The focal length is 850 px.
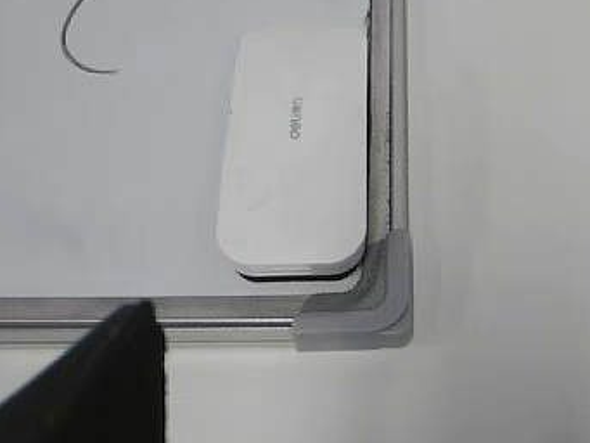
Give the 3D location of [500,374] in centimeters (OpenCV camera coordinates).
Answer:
(8.1, 6.1, 33.2)

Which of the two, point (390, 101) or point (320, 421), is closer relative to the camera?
point (320, 421)

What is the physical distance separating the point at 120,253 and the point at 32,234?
0.042 meters

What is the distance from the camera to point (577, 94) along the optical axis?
1.316ft

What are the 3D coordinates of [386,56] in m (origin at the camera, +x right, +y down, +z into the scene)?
(0.045, -0.081, 0.413)

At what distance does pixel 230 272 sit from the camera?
362 millimetres

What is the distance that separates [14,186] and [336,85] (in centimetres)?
15.2

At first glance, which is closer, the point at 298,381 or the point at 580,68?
the point at 298,381

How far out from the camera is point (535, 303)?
13.62 inches

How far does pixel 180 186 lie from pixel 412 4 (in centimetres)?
16.2

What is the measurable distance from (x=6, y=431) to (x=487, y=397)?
0.869 ft

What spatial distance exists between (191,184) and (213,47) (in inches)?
3.33

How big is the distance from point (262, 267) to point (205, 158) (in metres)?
0.084

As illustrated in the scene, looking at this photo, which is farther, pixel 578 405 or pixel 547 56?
pixel 547 56

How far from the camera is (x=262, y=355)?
1.152ft

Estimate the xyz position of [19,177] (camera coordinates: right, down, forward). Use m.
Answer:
(-0.124, -0.021, 0.405)

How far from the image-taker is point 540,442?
316 mm

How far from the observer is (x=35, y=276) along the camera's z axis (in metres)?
0.374

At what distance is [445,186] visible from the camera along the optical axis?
1.257ft

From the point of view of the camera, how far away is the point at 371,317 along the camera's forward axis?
0.336 metres

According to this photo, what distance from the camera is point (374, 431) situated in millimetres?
328
